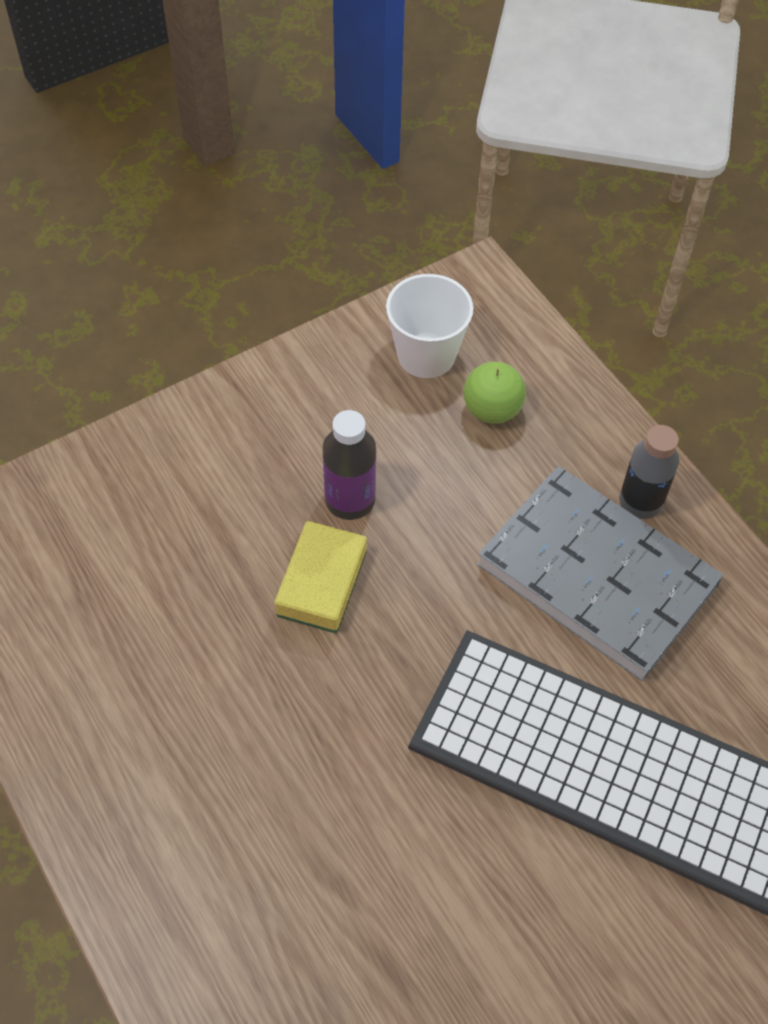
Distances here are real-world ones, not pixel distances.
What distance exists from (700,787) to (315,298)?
171.2 centimetres

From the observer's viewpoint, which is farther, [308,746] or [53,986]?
[53,986]

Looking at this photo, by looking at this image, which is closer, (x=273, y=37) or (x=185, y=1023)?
(x=185, y=1023)

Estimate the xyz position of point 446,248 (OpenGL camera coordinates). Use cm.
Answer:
(13.1, 55.3, -276.4)

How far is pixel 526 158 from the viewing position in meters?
2.906

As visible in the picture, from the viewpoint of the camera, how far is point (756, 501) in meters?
2.446

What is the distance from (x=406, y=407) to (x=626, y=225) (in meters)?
1.562

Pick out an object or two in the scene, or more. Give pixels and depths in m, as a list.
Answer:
- keyboard [603, 766]: 1.184 m
- book [600, 571]: 1.282 m

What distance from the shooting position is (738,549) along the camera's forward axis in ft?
4.342

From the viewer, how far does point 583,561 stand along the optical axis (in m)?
1.288

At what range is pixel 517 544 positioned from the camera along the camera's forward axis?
1.297 meters

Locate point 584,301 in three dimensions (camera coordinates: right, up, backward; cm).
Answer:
(41.0, 43.0, -269.4)

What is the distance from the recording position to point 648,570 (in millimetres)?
1283

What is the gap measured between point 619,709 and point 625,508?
22.6cm

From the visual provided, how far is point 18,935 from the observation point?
2016 millimetres

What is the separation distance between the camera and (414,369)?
4.654 feet

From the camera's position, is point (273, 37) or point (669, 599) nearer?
point (669, 599)

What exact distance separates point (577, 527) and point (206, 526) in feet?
1.219
